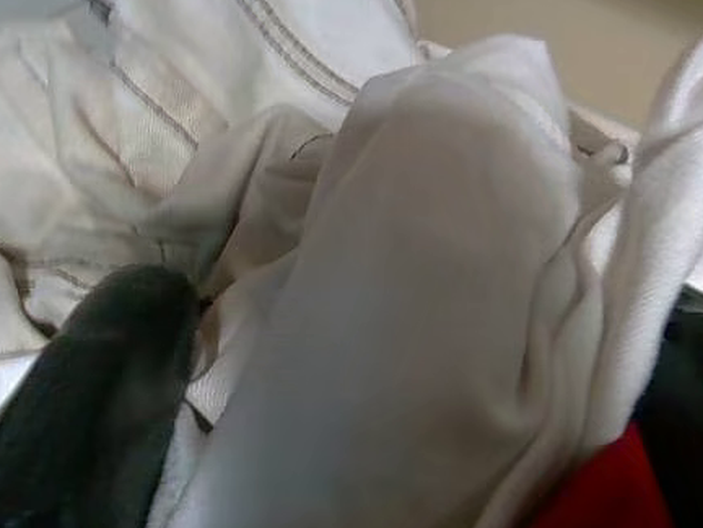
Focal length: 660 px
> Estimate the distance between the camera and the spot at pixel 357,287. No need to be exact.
~80 mm
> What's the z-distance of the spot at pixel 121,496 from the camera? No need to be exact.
~68 mm
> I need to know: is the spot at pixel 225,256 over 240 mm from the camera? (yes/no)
no
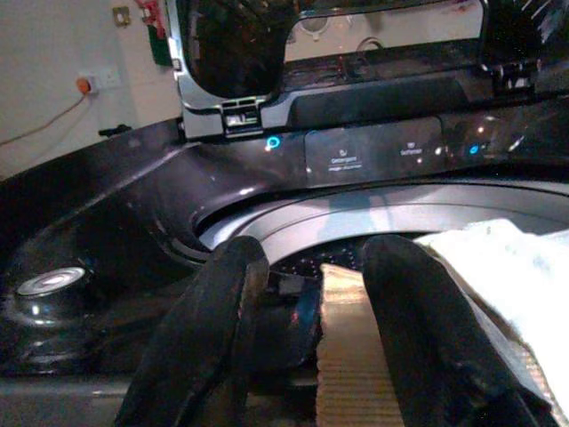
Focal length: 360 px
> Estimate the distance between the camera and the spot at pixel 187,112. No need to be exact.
~443 mm
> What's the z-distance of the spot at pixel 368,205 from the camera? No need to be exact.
~548 mm
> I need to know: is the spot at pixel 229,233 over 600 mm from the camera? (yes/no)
no
